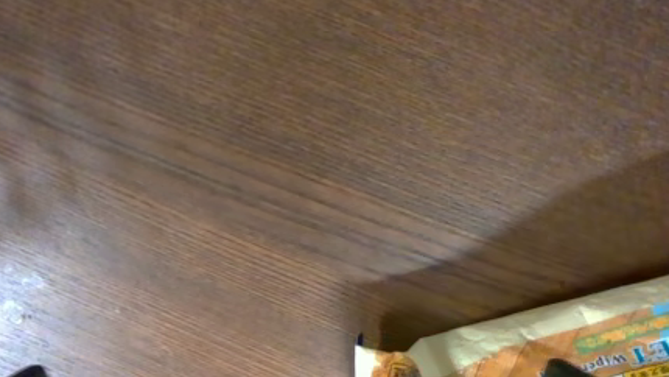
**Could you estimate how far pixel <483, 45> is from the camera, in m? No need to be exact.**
0.18 meters

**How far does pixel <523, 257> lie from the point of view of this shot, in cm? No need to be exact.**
20 centimeters

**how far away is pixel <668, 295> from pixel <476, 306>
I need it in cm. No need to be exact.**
7 centimeters

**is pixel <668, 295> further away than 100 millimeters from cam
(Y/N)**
Y

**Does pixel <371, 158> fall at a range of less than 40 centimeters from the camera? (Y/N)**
Y

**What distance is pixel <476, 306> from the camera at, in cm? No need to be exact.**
21 centimeters

